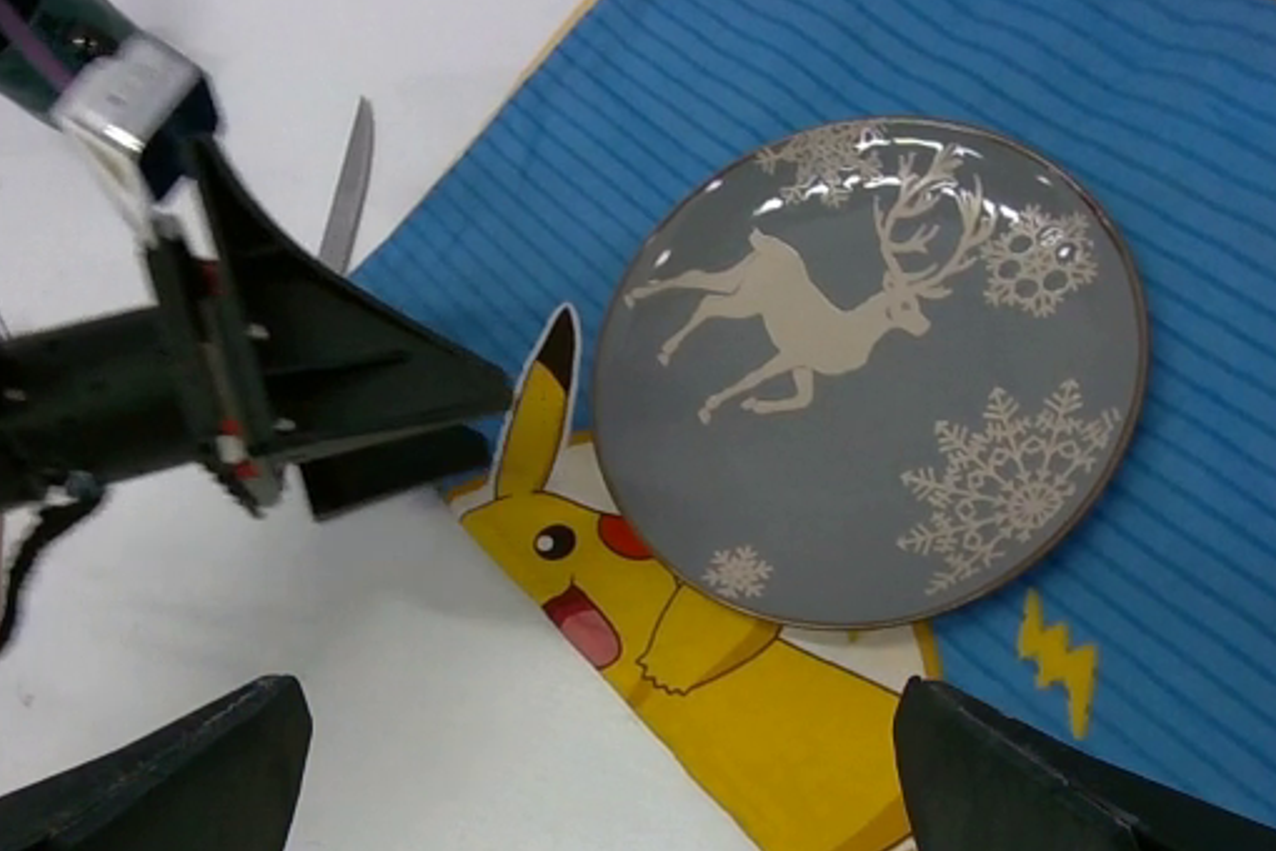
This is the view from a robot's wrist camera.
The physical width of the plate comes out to 209 millimetres.
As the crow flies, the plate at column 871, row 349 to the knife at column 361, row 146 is 313 millimetres.
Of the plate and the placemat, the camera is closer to the placemat.
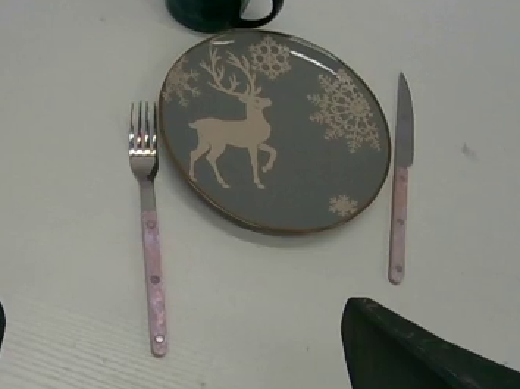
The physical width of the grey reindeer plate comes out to 212 millimetres.
